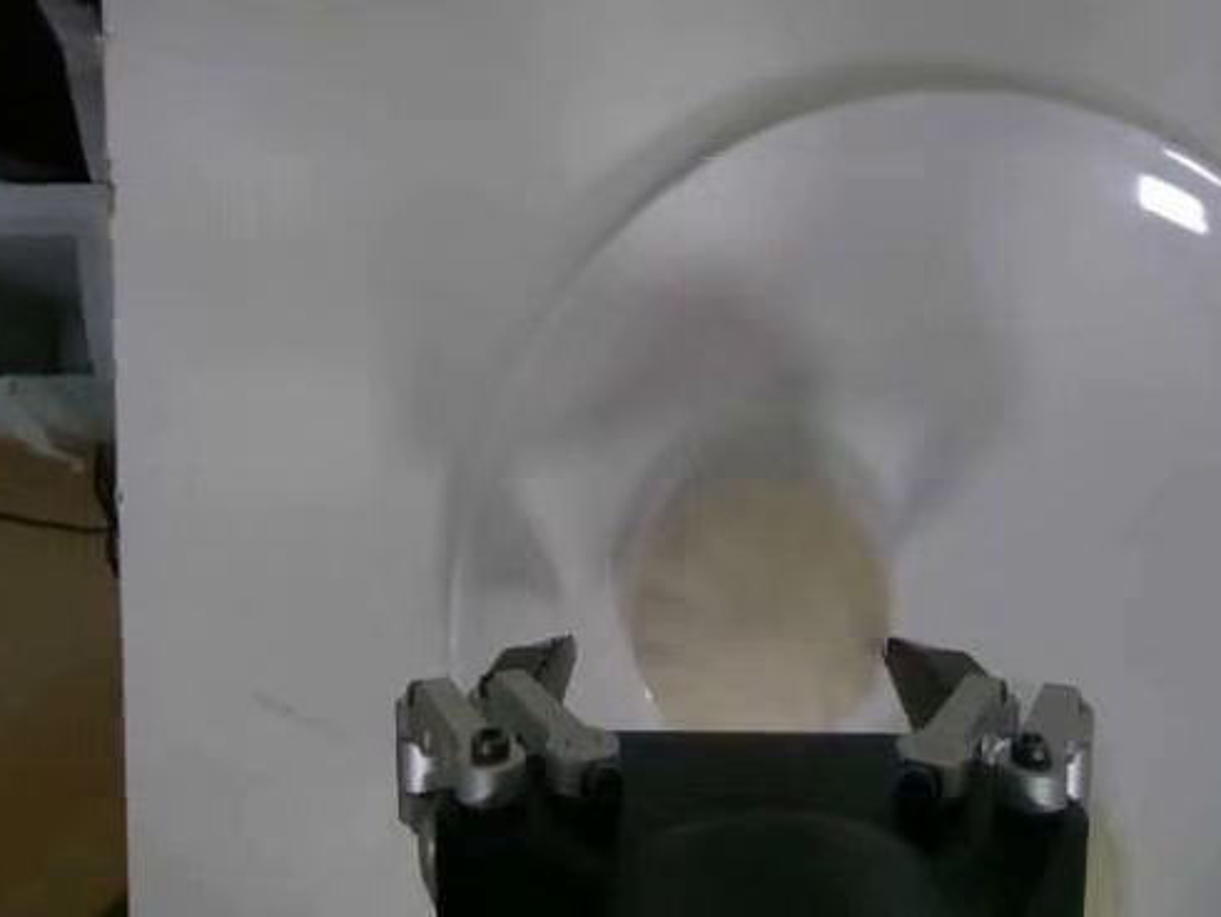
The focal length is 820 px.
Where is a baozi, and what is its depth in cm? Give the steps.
Location: (756, 599)
Edge pixels: (626, 601), (888, 601)
Span in the image = 888 - 626 = 262 px
Real span ≈ 8.5 cm
Distance from the camera = focal length * real span / span in the image = 820 * 8.5 / 262 = 26.6 cm
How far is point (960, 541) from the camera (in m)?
0.27
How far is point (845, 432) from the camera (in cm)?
26.6
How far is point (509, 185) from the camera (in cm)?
25.9
